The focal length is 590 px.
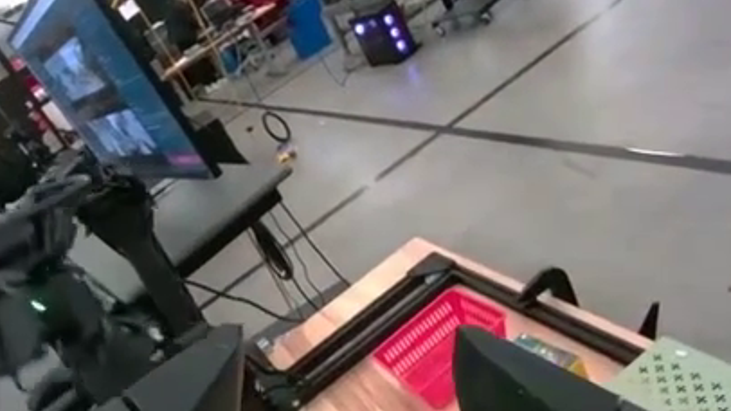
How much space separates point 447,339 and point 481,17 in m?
4.93

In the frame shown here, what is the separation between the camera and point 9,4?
13.730 ft

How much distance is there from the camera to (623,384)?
48.8cm

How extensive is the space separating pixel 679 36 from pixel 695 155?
1184 mm

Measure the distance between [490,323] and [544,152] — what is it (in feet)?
7.90

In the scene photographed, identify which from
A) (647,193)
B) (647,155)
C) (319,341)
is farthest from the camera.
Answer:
(647,155)

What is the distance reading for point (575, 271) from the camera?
2.21 metres

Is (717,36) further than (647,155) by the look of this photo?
Yes

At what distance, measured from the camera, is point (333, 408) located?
800 mm

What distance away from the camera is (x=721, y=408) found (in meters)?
0.44

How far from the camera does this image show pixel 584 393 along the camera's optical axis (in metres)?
0.08

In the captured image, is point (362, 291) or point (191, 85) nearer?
point (362, 291)

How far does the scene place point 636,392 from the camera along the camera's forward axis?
478 millimetres

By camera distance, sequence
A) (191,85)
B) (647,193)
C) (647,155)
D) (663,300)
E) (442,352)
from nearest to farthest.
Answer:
1. (442,352)
2. (663,300)
3. (647,193)
4. (647,155)
5. (191,85)

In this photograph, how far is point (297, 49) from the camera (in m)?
6.02

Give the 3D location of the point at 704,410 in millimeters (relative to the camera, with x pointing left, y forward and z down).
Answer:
(-242, 441, 148)

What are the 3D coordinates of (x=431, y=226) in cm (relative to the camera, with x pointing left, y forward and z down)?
(-30.6, 289.0, 10.6)

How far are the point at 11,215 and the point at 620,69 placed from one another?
11.223 feet

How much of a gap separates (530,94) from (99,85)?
9.654 ft

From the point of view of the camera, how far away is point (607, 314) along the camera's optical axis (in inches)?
77.61

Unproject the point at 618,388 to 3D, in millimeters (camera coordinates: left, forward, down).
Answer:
(-202, 487, 148)

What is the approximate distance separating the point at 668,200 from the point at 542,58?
1911mm

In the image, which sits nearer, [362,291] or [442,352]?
[442,352]
